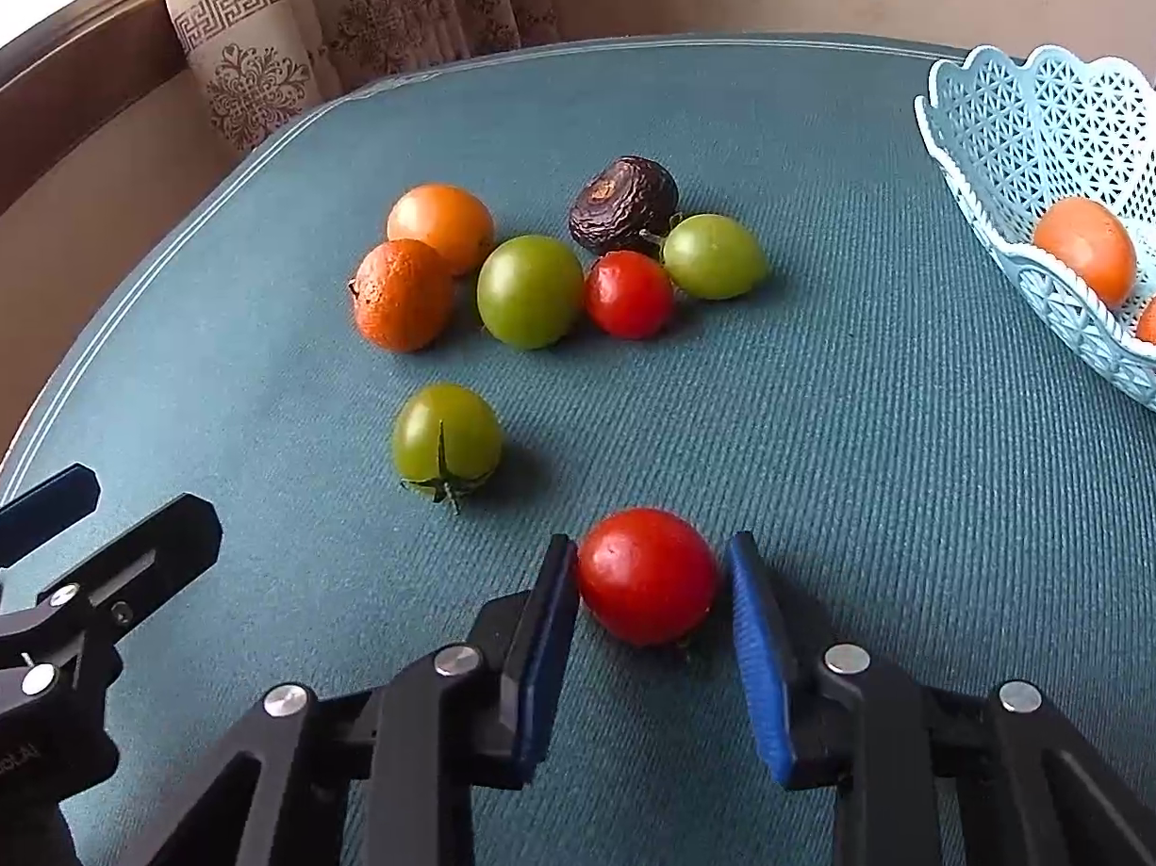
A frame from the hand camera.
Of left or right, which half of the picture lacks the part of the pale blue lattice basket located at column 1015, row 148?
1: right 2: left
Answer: 2
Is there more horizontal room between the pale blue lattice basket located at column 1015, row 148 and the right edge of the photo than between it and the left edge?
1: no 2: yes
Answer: 1
